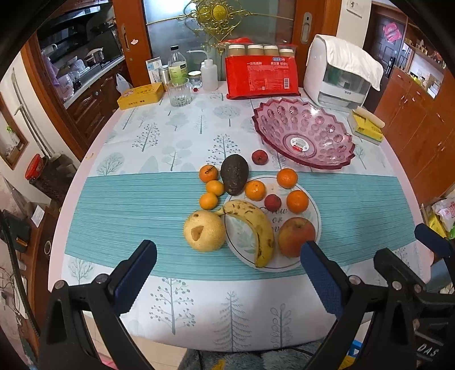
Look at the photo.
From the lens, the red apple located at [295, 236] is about 257 mm away.
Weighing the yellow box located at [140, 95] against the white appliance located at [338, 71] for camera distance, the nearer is the white appliance.
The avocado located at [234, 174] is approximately 57 mm in width.
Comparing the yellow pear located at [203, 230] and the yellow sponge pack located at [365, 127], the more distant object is the yellow sponge pack.
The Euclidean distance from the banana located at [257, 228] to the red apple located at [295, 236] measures 69 mm.
